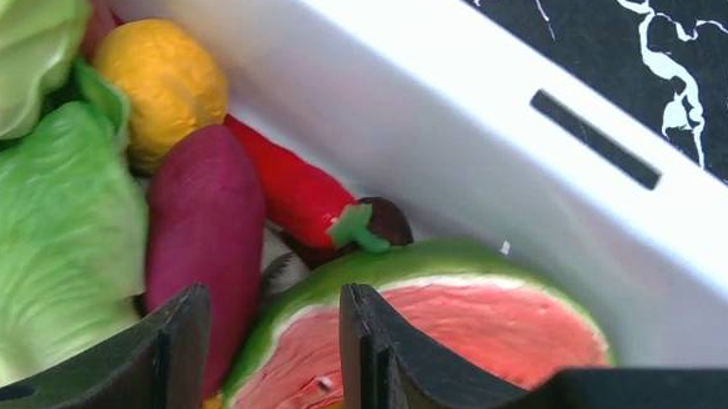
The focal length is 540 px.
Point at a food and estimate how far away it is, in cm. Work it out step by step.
Pixel: (152, 60)
Edge pixels: (140, 20), (184, 136)
Size in the image = sqrt((184 - 140)**2 + (136 - 20)**2) = 124 px
True size ~ 4.7 cm
Distance = focal length * true size / size in the image = 540 * 4.7 / 124 = 20.5 cm
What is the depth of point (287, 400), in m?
0.206
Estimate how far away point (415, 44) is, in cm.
13.4
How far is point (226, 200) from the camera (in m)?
0.189
